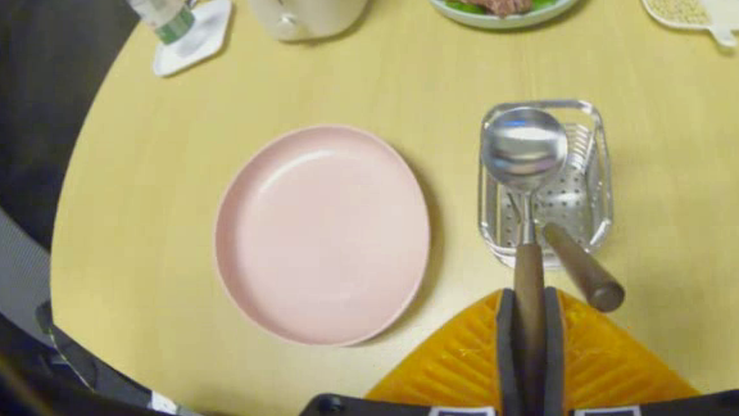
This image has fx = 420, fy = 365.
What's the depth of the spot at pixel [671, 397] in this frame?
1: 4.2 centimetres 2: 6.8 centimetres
2
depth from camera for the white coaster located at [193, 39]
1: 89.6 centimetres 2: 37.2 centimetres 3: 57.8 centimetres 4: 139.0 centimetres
3
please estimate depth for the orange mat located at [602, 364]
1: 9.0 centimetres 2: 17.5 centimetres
1
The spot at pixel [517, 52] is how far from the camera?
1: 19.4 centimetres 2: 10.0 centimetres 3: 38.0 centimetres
3
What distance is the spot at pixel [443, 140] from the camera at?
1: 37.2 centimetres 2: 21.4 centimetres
1
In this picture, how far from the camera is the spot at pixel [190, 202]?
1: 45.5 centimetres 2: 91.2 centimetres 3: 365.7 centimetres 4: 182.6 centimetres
1
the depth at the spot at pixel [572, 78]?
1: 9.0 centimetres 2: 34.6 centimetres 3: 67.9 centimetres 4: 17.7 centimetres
2
